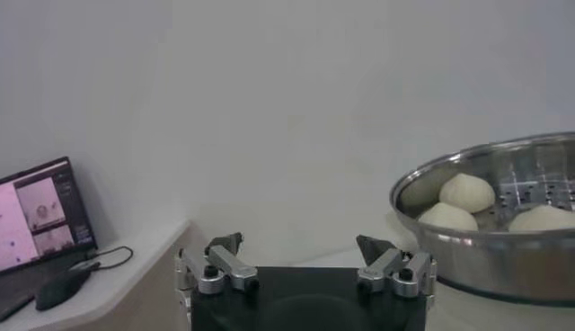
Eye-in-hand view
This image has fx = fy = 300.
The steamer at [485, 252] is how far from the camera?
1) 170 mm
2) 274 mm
2)
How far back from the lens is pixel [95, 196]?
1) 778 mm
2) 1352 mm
1)
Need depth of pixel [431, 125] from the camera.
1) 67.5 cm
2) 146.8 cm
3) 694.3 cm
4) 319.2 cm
1)
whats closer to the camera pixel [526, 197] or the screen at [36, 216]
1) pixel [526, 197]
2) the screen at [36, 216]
1)
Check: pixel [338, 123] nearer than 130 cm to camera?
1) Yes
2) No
1)
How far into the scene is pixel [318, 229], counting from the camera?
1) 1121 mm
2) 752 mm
2)
